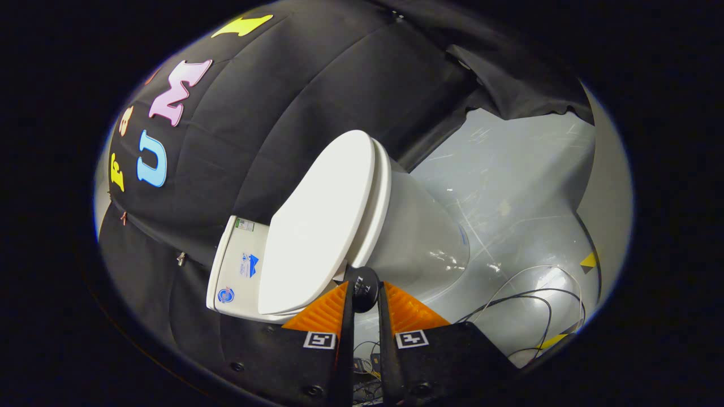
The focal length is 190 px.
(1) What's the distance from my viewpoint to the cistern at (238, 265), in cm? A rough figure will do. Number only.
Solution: 42
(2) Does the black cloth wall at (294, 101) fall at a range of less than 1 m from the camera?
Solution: yes
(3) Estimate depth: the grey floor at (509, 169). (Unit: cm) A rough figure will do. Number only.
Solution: 48
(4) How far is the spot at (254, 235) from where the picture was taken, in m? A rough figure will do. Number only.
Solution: 0.51
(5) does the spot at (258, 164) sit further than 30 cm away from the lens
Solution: yes
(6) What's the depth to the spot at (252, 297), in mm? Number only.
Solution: 380
